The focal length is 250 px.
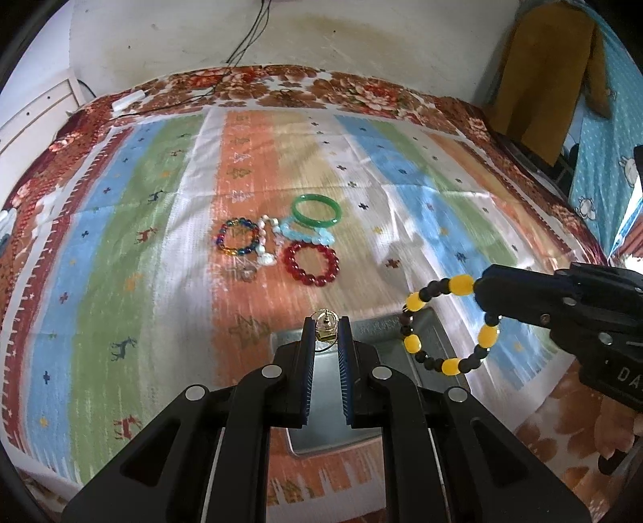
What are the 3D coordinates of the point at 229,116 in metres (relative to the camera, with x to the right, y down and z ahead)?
(-0.258, -0.399, 0.539)

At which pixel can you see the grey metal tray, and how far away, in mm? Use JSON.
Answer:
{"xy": [363, 328], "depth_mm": 194}

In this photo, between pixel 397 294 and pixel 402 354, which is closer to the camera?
pixel 402 354

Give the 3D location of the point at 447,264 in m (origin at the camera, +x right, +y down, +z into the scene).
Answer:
(0.186, -0.002, 0.347)

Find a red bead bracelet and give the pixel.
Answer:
[310,263]

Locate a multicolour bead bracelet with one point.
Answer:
[237, 237]

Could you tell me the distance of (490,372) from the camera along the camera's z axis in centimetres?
23.1

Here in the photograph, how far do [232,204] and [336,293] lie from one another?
0.204 metres

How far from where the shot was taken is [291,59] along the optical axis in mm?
752

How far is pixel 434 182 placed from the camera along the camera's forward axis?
49.8 cm

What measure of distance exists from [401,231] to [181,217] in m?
0.328

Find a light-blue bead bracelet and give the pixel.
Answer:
(307,233)

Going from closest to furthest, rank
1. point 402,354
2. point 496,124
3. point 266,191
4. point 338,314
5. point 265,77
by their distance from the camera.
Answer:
1. point 402,354
2. point 338,314
3. point 266,191
4. point 265,77
5. point 496,124

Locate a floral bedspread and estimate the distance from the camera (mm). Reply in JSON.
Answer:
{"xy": [361, 92], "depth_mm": 794}

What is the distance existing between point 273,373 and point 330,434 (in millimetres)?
151

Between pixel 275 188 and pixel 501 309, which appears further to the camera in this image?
pixel 275 188

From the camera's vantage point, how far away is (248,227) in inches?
12.53

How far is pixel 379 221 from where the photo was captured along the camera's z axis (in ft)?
1.218

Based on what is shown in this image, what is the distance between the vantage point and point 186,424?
49 mm

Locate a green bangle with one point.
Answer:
(316,209)

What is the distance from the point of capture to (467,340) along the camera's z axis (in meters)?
0.255

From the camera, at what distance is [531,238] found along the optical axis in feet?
1.545

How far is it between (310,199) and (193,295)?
0.226 meters
